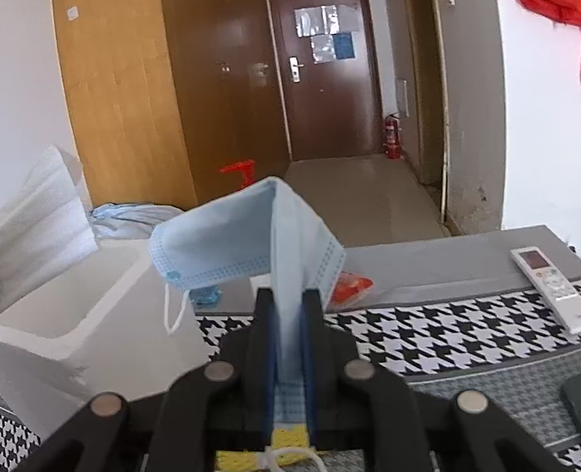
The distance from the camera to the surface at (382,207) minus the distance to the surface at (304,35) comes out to -0.78 m.
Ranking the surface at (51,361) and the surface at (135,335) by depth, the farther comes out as the surface at (135,335).
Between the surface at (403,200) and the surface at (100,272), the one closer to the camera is the surface at (100,272).
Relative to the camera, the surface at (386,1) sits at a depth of 3.00 m.
